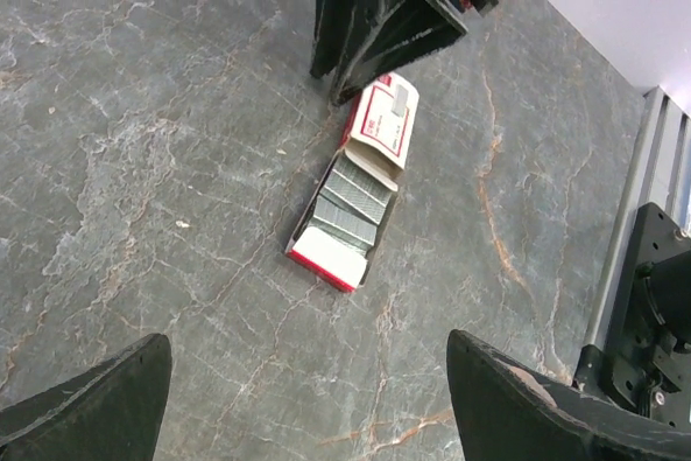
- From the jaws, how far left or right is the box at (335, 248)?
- right: 1.3 centimeters
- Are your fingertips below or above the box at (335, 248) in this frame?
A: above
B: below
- B: below
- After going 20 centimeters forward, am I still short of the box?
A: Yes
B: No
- B: No
